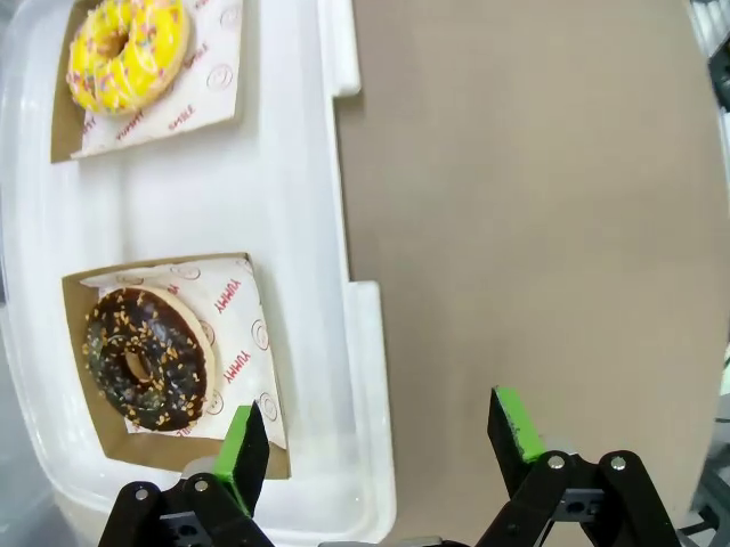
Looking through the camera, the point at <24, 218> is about 9.8 inches away.
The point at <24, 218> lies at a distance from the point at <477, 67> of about 13.7 inches.
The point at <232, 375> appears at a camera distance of 9.5 inches.
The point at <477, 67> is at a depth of 8.3 inches.
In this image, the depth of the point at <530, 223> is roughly 8.6 inches.
